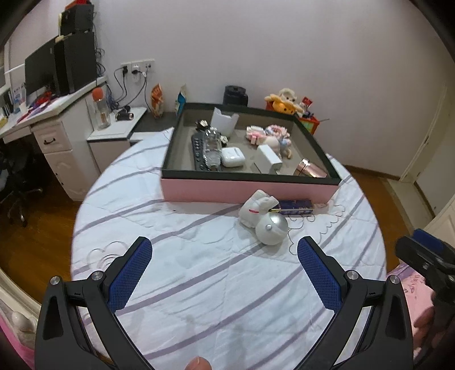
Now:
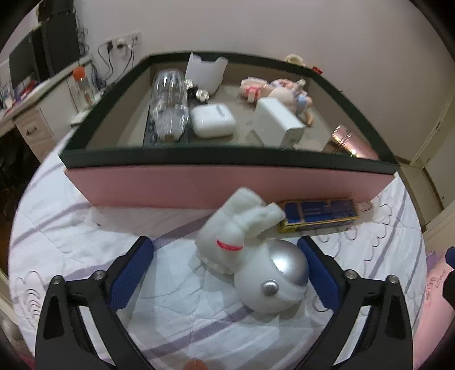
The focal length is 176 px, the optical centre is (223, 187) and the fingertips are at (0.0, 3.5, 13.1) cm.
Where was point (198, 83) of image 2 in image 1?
[221, 130]
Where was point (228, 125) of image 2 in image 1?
[241, 160]
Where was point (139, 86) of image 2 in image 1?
[180, 127]
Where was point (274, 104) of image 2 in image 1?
[266, 149]
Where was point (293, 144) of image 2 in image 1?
[276, 171]
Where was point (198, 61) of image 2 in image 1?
[219, 113]
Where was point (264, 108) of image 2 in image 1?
[260, 151]
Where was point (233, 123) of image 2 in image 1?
[243, 159]
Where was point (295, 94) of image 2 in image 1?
[280, 139]
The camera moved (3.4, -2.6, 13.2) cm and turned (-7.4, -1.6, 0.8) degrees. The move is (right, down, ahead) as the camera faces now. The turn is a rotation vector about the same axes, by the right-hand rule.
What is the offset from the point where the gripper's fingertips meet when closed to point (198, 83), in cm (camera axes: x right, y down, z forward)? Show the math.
Same point in image 1: (221, 130)
Lens distortion: too large to triangulate
Depth by eye ≈ 19.9 cm
Right of the camera ≈ -3.2 cm
Down from the camera ≈ -13.5 cm
From the fingertips = (right, down, depth) − fingertips = (-3.2, -13.5, 19.9) − (0.0, 3.5, 13.1) = (-3.2, -17.0, 6.8) cm
Would the fingertips close on that exact spot? no
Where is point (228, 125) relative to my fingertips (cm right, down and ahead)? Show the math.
Same point in image 1: (241, 160)
Lens distortion: small
With the camera's turn undone = (241, 160) rotated by (7.4, 1.6, -0.8) degrees = (246, 136)
Shift in x = 246 − 228 = 18 px
Pixels from centre = 246 − 223 = 23 px
Depth = (focal length × move right − pixels from centre × move ahead) / shift = (176 × 3.4 − 23 × 13.2) / 18 = (598.4 − 303.6) / 18 = 294.8 / 18 = 16.4 cm
Right of the camera ≈ 0.5 cm
Down from the camera ≈ -6.0 cm
From the fingertips = (right, down, depth) − fingertips = (0.5, -6.0, 16.4) − (0.0, 3.5, 13.1) = (0.5, -9.5, 3.3) cm
Would the fingertips close on that exact spot? no
